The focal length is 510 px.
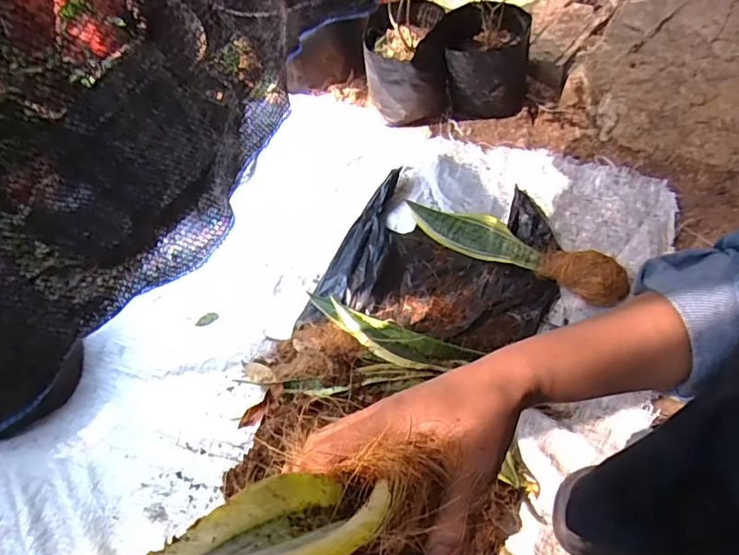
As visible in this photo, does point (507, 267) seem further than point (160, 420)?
Yes

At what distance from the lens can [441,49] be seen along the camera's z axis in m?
0.960

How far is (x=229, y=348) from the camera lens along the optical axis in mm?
769

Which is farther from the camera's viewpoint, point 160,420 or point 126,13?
point 160,420

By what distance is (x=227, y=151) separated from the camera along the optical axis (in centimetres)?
58.9

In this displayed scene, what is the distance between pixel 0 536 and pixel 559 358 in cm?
74.5

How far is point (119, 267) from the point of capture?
0.489m

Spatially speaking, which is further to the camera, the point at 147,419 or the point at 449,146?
the point at 449,146

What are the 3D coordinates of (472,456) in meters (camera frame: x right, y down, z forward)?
(0.053, 0.092, 0.257)

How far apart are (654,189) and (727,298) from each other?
605 mm

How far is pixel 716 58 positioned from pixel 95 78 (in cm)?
108.3

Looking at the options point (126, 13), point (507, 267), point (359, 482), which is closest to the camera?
point (359, 482)

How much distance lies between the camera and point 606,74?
981mm

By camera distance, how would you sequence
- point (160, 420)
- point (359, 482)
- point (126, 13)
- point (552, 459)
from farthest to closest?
point (160, 420) → point (552, 459) → point (126, 13) → point (359, 482)

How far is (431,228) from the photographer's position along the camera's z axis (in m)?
0.865

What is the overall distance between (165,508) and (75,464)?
141 millimetres

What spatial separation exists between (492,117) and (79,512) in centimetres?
94.9

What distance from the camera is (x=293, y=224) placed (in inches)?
34.94

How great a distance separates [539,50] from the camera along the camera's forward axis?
3.466ft

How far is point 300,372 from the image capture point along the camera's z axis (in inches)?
28.28

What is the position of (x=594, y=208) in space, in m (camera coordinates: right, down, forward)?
(0.389, -0.118, 0.862)

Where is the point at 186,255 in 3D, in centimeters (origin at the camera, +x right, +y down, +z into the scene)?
(-18.5, -2.2, 53.3)

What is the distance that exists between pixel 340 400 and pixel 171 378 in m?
0.259
